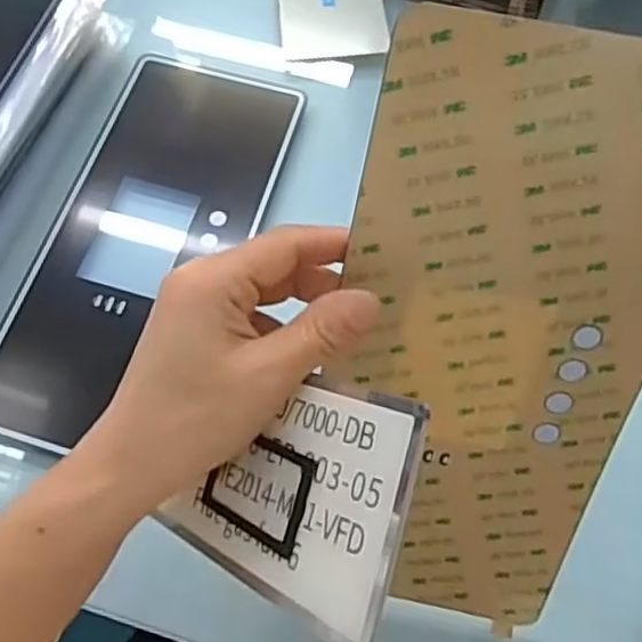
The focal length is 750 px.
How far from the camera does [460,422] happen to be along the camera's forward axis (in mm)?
339

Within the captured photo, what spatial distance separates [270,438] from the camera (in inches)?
11.33

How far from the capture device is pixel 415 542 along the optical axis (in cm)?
38.1

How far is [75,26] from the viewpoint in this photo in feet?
1.55

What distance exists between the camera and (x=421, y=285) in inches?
11.79

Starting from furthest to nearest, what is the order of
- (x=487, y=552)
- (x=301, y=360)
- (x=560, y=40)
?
(x=487, y=552)
(x=301, y=360)
(x=560, y=40)

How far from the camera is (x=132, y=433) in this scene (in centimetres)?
26.9

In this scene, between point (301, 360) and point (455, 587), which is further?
point (455, 587)

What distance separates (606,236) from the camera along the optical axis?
0.922 ft

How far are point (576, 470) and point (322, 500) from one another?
14.3 cm

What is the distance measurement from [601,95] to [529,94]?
0.074ft

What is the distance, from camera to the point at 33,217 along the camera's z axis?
0.47 metres

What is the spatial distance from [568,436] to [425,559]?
0.324ft

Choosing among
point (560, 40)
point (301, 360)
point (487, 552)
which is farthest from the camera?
point (487, 552)

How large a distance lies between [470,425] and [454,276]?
0.08m

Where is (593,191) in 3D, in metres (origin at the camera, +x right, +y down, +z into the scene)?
(0.096, -0.047, 0.270)

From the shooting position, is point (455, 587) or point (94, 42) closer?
point (455, 587)

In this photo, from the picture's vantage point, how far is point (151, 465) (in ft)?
0.87

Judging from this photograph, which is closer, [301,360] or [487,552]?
[301,360]

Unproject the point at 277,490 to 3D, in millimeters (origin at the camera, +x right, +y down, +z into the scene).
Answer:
(-16, 60, 278)

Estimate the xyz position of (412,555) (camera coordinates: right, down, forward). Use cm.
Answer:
(4.4, 11.4, 38.5)

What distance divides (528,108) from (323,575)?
0.17m

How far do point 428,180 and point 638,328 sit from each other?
106 mm
